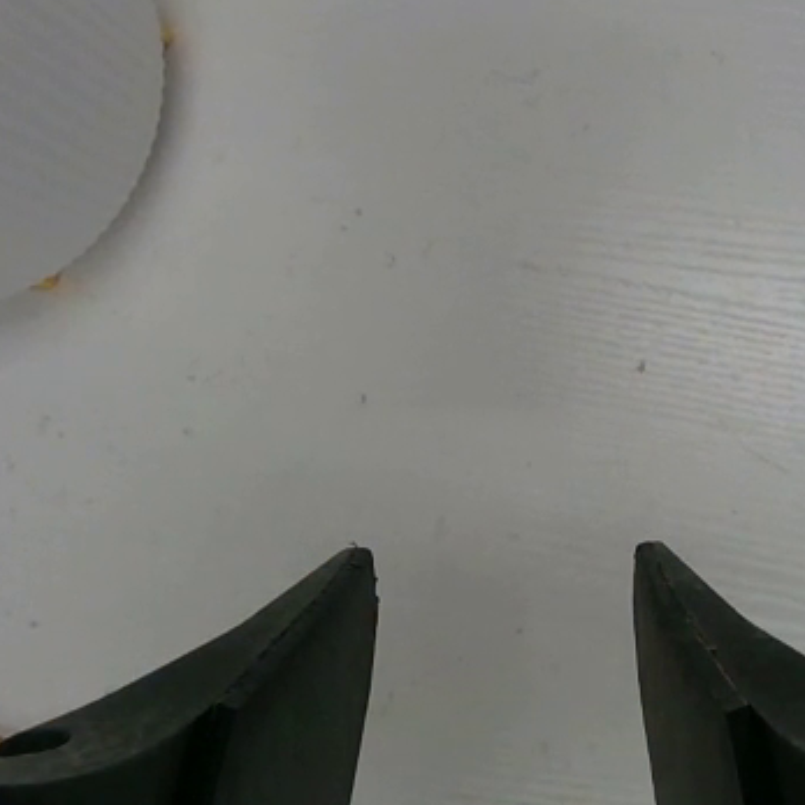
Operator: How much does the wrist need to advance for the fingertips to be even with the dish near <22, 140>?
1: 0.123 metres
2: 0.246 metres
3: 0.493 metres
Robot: 1
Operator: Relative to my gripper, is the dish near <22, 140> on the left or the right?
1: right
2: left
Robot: 2
